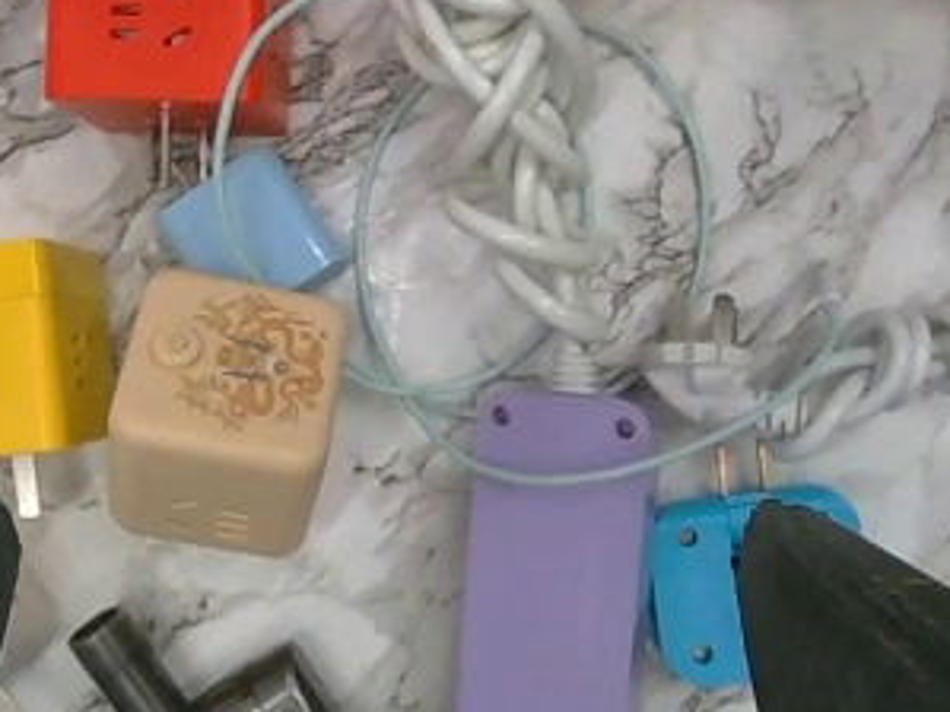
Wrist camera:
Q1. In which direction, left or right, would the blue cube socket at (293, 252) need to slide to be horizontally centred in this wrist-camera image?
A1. right

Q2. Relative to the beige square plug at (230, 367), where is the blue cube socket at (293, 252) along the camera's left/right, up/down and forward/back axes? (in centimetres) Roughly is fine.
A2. 1 centimeter right, 3 centimeters up and 4 centimeters forward

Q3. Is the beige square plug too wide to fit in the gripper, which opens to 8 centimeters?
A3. no

